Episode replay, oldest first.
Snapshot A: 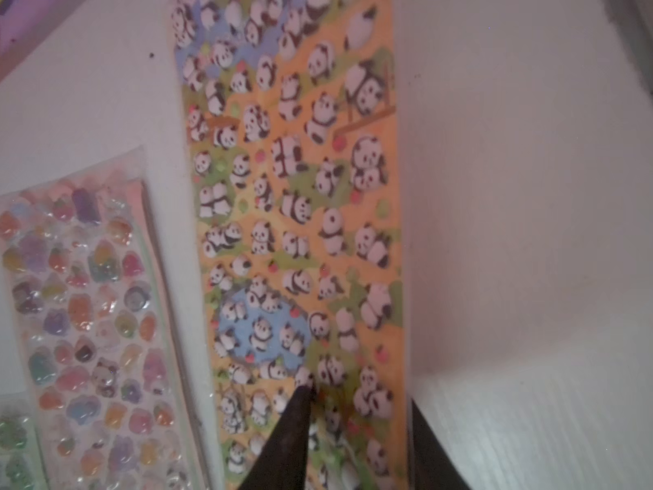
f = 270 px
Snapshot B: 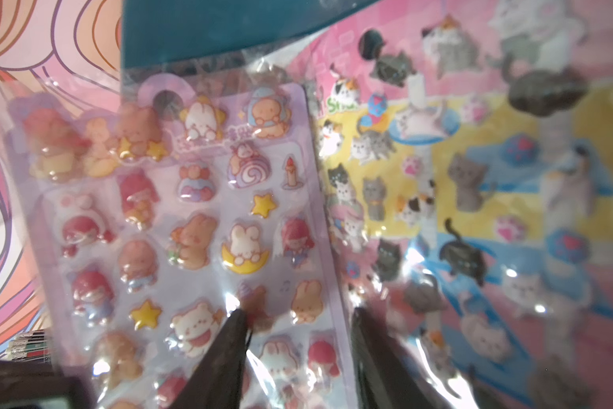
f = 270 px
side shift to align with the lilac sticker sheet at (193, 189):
Left 40 millimetres
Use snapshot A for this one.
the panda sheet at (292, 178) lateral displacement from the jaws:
Left 19 millimetres
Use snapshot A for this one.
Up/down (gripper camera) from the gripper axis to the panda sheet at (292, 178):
Up
